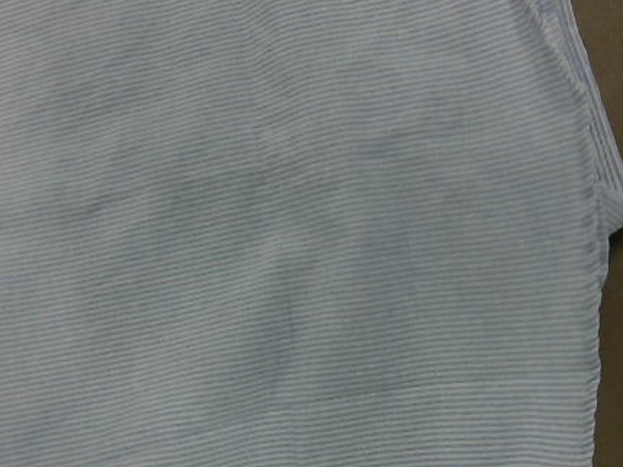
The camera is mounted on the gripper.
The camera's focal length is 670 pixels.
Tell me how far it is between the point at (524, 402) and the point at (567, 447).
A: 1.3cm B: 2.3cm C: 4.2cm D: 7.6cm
B
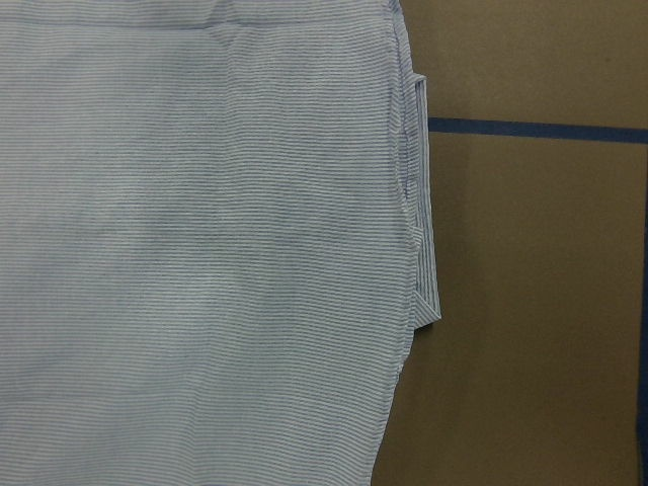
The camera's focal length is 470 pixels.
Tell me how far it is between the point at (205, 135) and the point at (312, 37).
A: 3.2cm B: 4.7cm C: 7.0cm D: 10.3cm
D
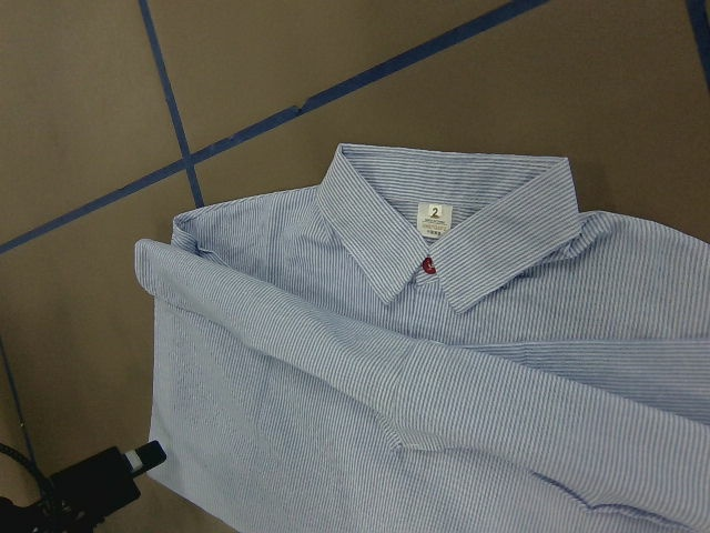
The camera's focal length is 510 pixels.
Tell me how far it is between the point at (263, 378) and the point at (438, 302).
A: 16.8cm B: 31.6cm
A
